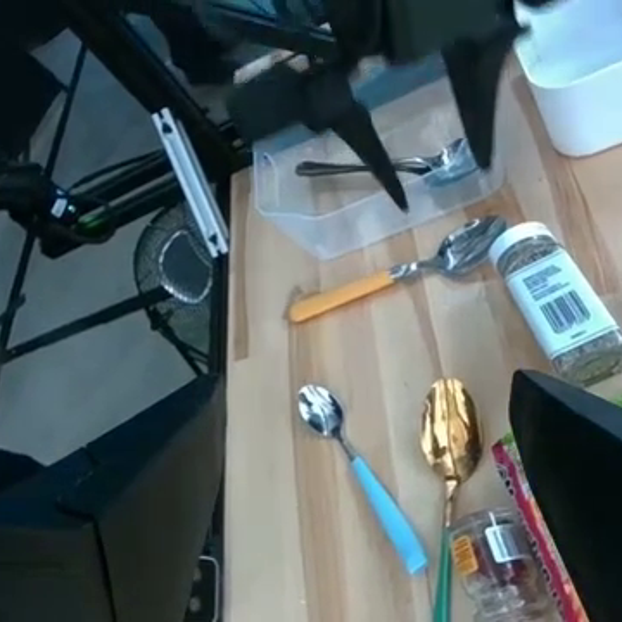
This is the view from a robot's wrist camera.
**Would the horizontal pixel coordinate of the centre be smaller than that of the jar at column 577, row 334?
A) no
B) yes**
B

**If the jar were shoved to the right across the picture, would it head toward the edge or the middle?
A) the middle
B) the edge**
B

